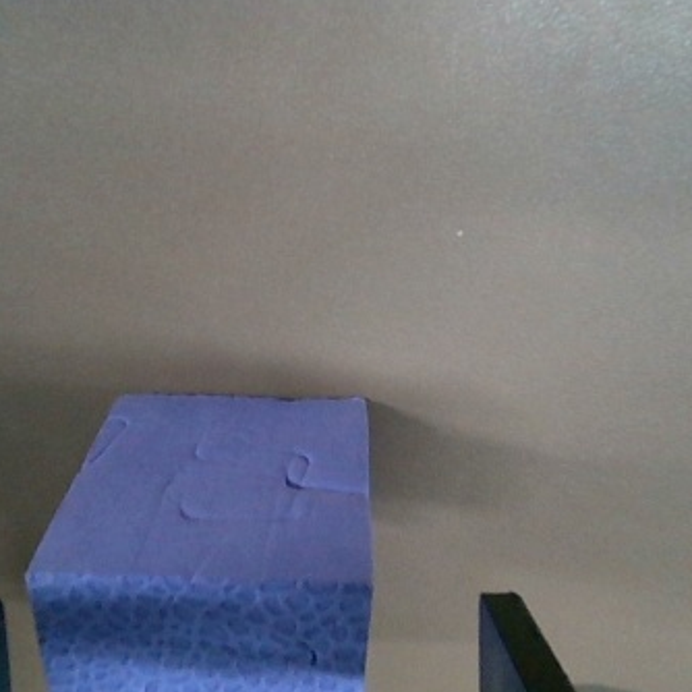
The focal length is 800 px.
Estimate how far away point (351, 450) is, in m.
0.17
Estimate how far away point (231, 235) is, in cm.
17.3
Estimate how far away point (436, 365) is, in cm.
18.3
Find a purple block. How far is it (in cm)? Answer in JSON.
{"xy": [199, 579], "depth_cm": 13.1}
